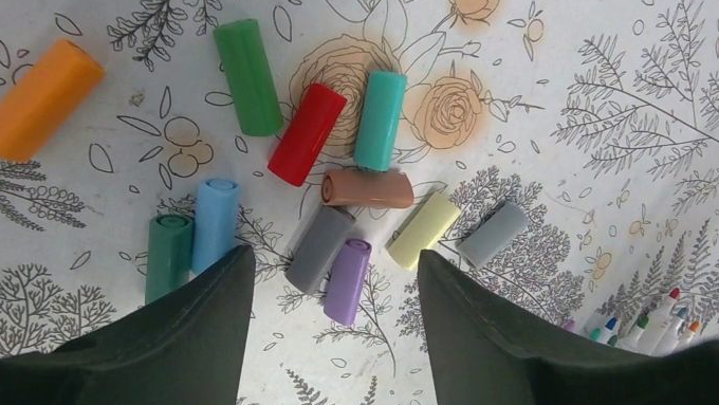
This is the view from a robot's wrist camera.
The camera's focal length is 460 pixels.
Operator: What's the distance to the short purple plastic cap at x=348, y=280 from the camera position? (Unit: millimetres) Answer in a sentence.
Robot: The short purple plastic cap at x=348, y=280 is at a depth of 162 millimetres.
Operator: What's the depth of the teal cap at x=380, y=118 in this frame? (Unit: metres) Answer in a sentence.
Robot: From where the picture was taken, the teal cap at x=380, y=118 is about 0.143 metres away.
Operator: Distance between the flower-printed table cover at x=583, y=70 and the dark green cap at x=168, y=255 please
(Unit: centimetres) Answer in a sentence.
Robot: Measured point to point, the flower-printed table cover at x=583, y=70 and the dark green cap at x=168, y=255 are 16.9 centimetres apart.
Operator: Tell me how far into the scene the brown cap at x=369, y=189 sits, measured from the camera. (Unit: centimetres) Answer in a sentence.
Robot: From the viewpoint of this photo, the brown cap at x=369, y=189 is 15.1 centimetres away.
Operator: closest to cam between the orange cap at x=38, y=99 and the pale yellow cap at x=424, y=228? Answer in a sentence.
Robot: Of the pale yellow cap at x=424, y=228 and the orange cap at x=38, y=99, the one nearer the lens is the orange cap.
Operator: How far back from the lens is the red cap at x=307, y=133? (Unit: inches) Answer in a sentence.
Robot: The range from the camera to the red cap at x=307, y=133 is 5.3 inches.
